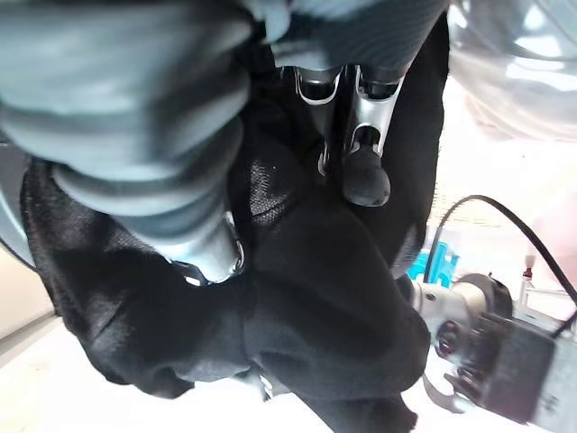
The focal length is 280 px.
Who is nearer to the camera, point (389, 92) or point (511, 324)?
Point (389, 92).
Compute the depth of point (423, 341) in camera coordinates. A rough figure will do.
Approx. 11 cm.
Between point (525, 407) and point (210, 236), which is at greater depth?
Point (525, 407).
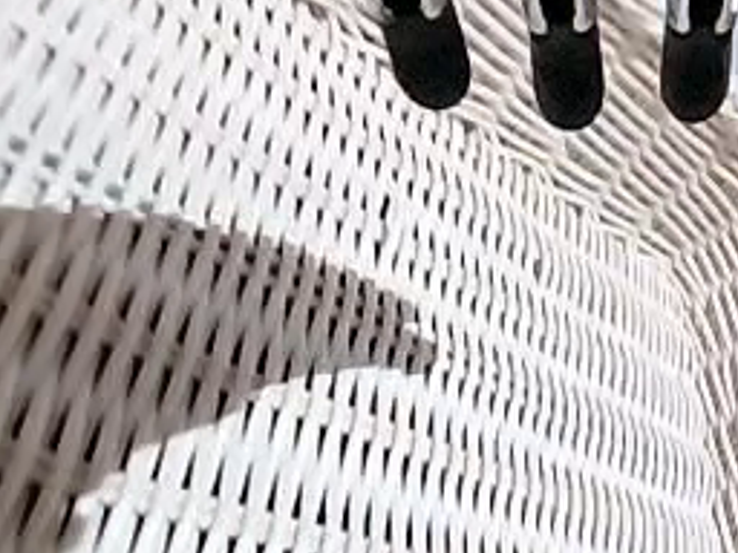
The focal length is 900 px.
Who is nearer to the camera, point (246, 306) or point (528, 185)?
Point (246, 306).
Compute the depth of point (390, 488) in camera coordinates. A rough figure will do.
Approx. 20 cm.
Between point (338, 223) and point (632, 185), which is at greater depth?
Point (632, 185).
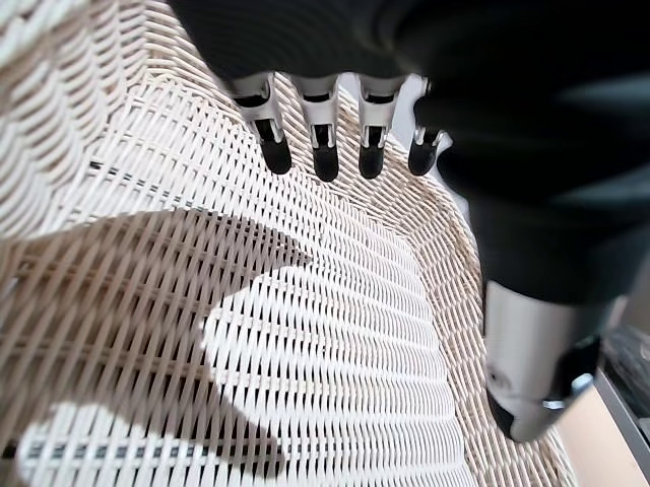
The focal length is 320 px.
Who is nearer to the camera, point (449, 256) or point (388, 320)?
Point (388, 320).
Compute the depth of point (112, 375) in camera coordinates. A rough figure will do.
Approx. 11 cm.
Between point (521, 460) and point (267, 426), which is at greater depth?
Point (521, 460).
